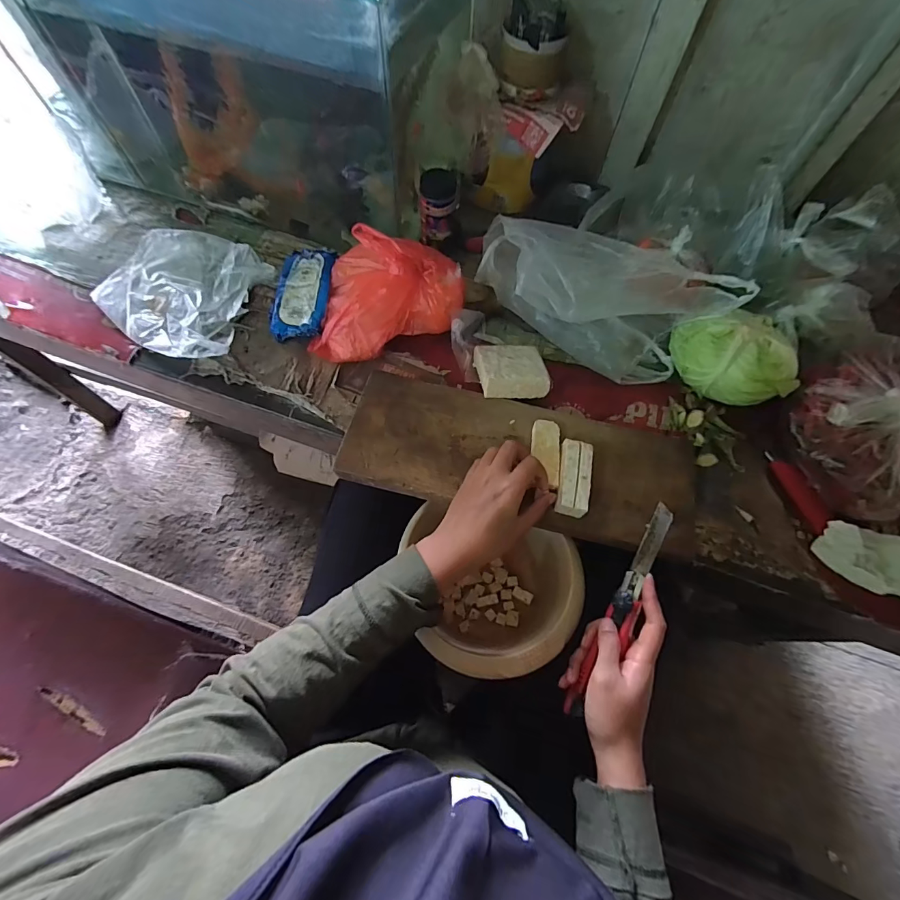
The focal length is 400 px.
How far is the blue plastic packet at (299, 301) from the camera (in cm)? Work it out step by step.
Opposite edges: (310, 249), (291, 340)
Real span ~ 13.4 cm
Span in pixels = sqrt((310 - 291)**2 + (340 - 249)**2) = 93 px
Depth = focal length * real span / span in pixels = 400 * 13.4 / 93 = 57.6 cm
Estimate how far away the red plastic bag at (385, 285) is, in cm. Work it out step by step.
Opposite edges: (379, 231), (335, 363)
Real span ~ 18.6 cm
Span in pixels = sqrt((379 - 335)**2 + (363 - 231)**2) = 139 px
Depth = focal length * real span / span in pixels = 400 * 18.6 / 139 = 53.5 cm
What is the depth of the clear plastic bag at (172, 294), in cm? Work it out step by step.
Opposite edges: (234, 242), (141, 347)
Real span ~ 20.8 cm
Span in pixels = sqrt((234 - 141)**2 + (347 - 242)**2) = 140 px
Depth = focal length * real span / span in pixels = 400 * 20.8 / 140 = 59.4 cm
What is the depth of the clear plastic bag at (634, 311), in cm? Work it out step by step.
Opposite edges: (494, 218), (733, 309)
Real span ~ 35.3 cm
Span in pixels = sqrt((733 - 494)**2 + (309 - 218)**2) = 256 px
Depth = focal length * real span / span in pixels = 400 * 35.3 / 256 = 55.2 cm
